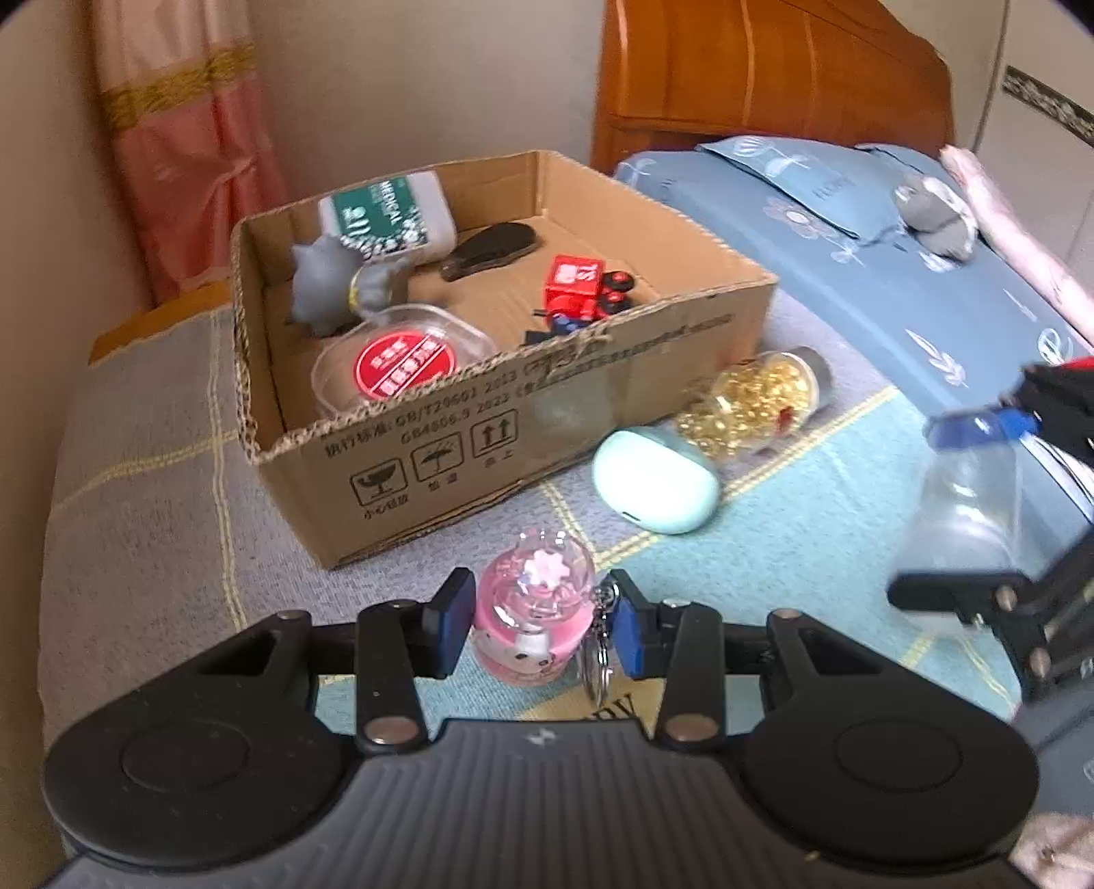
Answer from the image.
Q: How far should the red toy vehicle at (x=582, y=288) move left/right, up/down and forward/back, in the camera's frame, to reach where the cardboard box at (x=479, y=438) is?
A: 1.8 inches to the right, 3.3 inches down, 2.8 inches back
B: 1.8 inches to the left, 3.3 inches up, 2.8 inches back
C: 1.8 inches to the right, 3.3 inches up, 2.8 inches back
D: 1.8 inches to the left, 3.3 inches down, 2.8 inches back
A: D
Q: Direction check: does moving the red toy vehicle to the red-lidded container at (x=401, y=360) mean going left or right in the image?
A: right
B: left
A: B
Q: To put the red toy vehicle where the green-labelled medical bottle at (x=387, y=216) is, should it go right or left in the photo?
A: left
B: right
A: A
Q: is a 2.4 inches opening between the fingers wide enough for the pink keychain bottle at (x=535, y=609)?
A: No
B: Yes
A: B
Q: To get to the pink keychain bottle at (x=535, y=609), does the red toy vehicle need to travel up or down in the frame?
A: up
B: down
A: B
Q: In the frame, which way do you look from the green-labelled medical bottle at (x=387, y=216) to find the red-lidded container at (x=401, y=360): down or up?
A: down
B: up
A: A
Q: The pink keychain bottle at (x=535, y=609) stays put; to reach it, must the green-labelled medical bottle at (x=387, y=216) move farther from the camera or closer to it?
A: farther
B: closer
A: B
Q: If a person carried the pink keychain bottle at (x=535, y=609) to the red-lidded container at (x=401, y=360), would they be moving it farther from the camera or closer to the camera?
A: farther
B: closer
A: A
